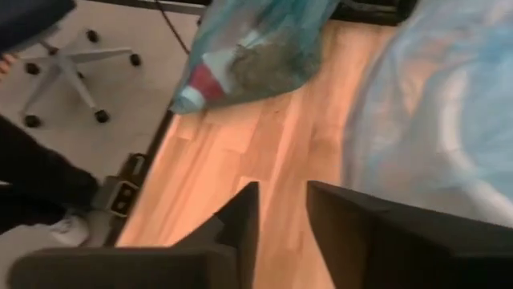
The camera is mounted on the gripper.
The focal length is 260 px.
Should the TCP slide left or right to align with the red-and-white bottle @ [204, 83]?
a: left
b: right
-> a: left
What's the distance from my viewpoint to the red-and-white bottle @ [204, 83]?
a: 39.3cm
b: 11.1cm
c: 5.9cm
d: 20.8cm
-> a: 39.3cm
